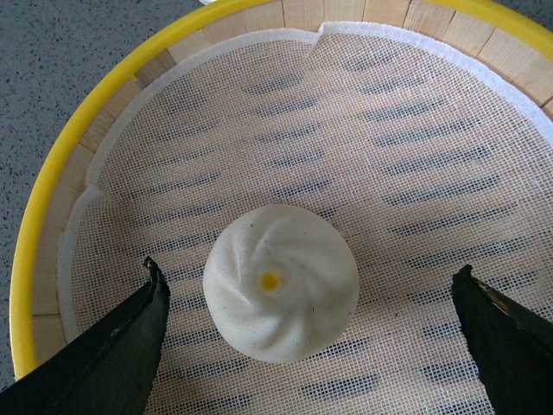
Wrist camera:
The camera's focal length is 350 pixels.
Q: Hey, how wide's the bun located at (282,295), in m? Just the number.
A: 0.055
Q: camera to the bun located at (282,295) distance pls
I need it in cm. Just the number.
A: 10.9
